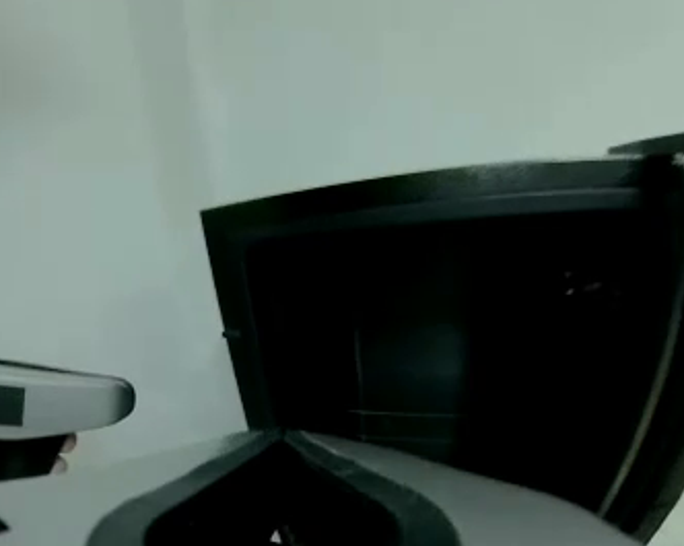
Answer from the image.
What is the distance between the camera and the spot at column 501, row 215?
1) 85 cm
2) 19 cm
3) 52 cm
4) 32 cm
2
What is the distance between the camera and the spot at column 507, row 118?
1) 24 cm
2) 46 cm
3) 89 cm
2
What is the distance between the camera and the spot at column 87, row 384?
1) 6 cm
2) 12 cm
2
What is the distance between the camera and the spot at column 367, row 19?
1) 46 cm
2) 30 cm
1
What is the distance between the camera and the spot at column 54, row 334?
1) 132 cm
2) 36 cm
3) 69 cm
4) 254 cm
2
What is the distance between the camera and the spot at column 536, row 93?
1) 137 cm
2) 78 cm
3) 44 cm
3
